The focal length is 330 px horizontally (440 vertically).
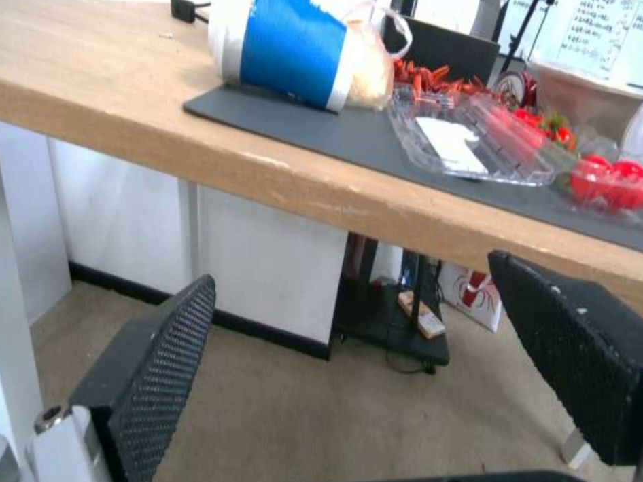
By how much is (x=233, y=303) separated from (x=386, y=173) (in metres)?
0.940

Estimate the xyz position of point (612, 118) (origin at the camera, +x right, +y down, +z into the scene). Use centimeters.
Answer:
(29.3, -9.3, 32.9)

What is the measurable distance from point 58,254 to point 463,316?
4.960ft

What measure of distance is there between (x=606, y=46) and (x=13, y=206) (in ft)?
10.343

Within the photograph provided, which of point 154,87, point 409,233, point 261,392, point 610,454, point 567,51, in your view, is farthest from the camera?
point 567,51

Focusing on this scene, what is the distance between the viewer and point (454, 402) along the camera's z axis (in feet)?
3.547

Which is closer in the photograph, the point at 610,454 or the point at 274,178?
the point at 610,454

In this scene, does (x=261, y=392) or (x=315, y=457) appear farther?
(x=261, y=392)

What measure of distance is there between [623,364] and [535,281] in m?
0.028

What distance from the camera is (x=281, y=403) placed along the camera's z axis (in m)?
0.951

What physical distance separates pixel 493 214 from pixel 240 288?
3.055 feet

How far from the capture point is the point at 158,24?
500mm

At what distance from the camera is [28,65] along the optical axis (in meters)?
0.234

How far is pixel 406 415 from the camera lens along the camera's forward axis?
100.8 cm

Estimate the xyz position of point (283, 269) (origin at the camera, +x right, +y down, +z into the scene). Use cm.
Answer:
(-11.4, 6.8, 100.4)

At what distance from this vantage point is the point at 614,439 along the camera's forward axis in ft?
0.226

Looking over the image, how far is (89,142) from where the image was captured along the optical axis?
20.7 centimetres

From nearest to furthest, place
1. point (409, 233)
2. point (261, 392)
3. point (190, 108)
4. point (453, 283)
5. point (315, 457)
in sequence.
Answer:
point (409, 233)
point (190, 108)
point (315, 457)
point (261, 392)
point (453, 283)

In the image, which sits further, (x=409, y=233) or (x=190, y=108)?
(x=190, y=108)

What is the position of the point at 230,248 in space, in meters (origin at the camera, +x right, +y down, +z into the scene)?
(-0.275, 0.018, 1.002)

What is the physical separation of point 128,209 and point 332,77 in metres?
0.946

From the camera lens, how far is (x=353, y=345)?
1.171 metres

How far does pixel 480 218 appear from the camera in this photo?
0.640ft
